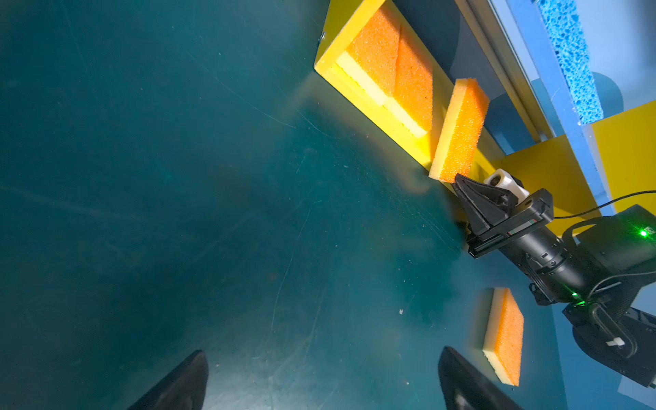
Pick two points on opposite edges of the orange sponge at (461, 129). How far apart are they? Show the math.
True size ~ 14.0 cm
Edge pixels: (446, 181), (476, 80)
Size in the image = sqrt((476 - 446)**2 + (181 - 80)**2) = 105 px
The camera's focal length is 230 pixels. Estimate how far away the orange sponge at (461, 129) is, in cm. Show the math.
Distance from the camera = focal length * true size / size in the image = 230 * 14.0 / 105 = 30.7 cm
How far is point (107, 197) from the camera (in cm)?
11.7
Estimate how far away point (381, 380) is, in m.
0.202
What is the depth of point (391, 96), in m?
0.237
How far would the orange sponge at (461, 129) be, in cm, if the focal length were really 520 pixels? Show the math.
Distance from the camera = focal length * true size / size in the image = 520 * 14.0 / 105 = 69.3 cm
